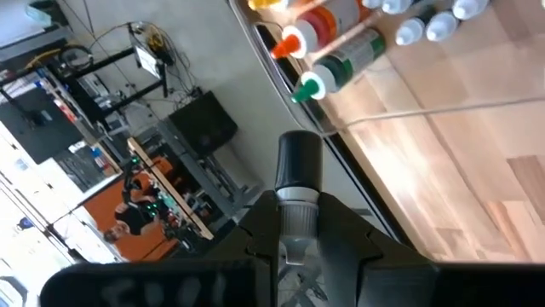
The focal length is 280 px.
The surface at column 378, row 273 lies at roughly 0.05 m from the camera.
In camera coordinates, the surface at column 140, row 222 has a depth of 3.43 m.
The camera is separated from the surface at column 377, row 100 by 0.33 m.
